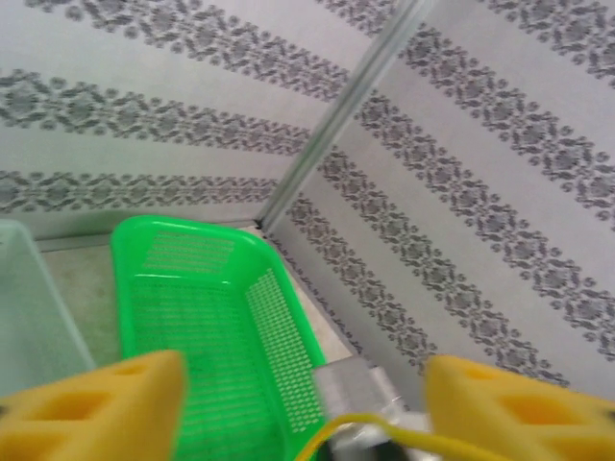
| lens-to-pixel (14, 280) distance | 0.448 m |
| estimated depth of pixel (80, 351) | 0.371 m |
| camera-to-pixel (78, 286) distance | 0.507 m |
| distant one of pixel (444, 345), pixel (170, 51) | pixel (444, 345) |
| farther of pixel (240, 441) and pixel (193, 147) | pixel (193, 147) |
